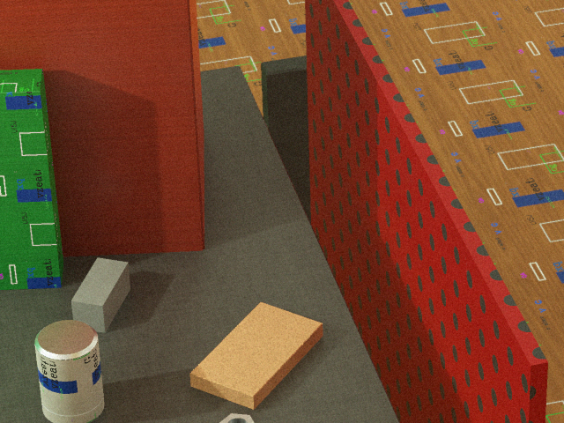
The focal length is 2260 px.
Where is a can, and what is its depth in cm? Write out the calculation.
Pixel: (70, 372)
Opposite edges: (38, 375), (101, 369)
Size in the image = sqrt((101 - 38)^2 + (375 - 369)^2) = 63 px
Physical size ≈ 7.3 cm
Distance from the camera = focal length * physical size / size in the image = 2260 * 7.3 / 63 = 261.9 cm
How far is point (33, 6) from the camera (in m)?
2.752
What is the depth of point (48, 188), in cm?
282.3
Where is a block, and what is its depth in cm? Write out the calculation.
Pixel: (101, 293)
Opposite edges: (83, 281), (121, 303)
Size in the image = sqrt((121 - 83)^2 + (303 - 281)^2) = 44 px
Physical size ≈ 5.8 cm
Distance from the camera = focal length * physical size / size in the image = 2260 * 5.8 / 44 = 297.9 cm
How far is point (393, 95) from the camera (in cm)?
293.3
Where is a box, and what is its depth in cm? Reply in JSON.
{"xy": [256, 355], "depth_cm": 275.3}
